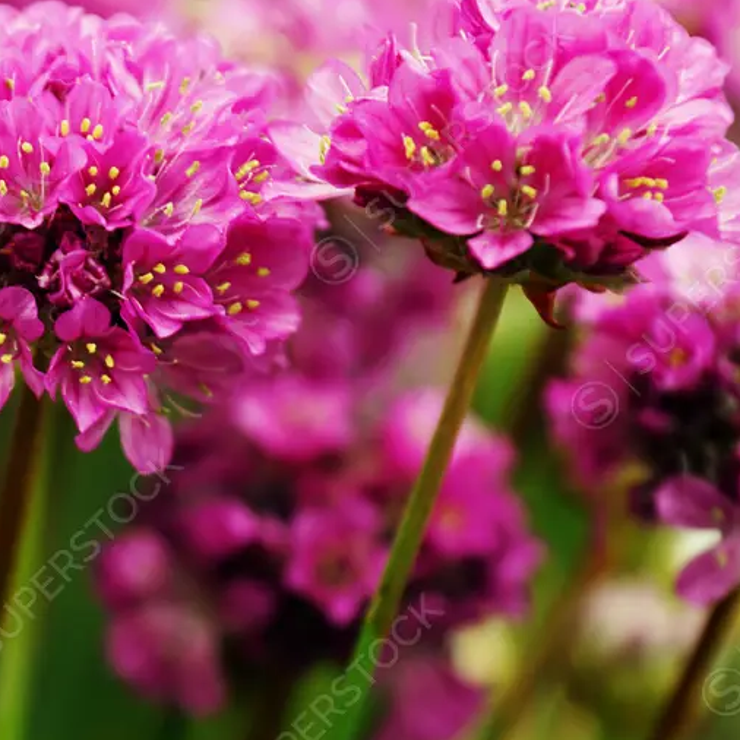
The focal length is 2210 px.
How far away does the pink flower in background at pixel 321,528 sit from the point where this was shot? Roughly is fine. Write numbers in words.
Thirteen centimetres
Does the pink flower in background at pixel 321,528 fit in 1.3 centimetres of space side to side?
No
Distance of the clustered florets at pixel 75,223 from the lens? Roughly is fine. Write numbers in words.
Eleven centimetres
